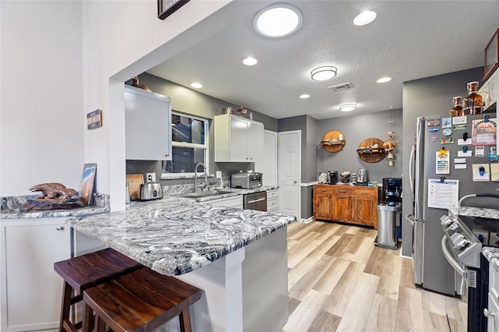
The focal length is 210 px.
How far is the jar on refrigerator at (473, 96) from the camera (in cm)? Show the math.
Endpoints: (473, 81), (473, 114)
Actual size ~ 31.1 cm
Apparent size = 114 - 81 = 33 px
Distance = focal length * actual size / apparent size = 210 * 31.1 / 33 = 197.9 cm
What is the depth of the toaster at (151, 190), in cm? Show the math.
Endpoints: (139, 191), (162, 191)
Actual size ~ 25.1 cm
Apparent size = 162 - 139 = 23 px
Distance = focal length * actual size / apparent size = 210 * 25.1 / 23 = 229.2 cm
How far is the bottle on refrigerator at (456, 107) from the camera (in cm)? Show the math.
Endpoints: (455, 96), (456, 116)
Actual size ~ 20.2 cm
Apparent size = sqrt((456 - 455)**2 + (116 - 96)**2) = 20 px
Distance = focal length * actual size / apparent size = 210 * 20.2 / 20 = 212.1 cm
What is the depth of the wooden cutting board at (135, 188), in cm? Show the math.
Endpoints: (135, 173), (135, 200)
Actual size ~ 29.3 cm
Apparent size = 200 - 173 = 27 px
Distance = focal length * actual size / apparent size = 210 * 29.3 / 27 = 227.9 cm
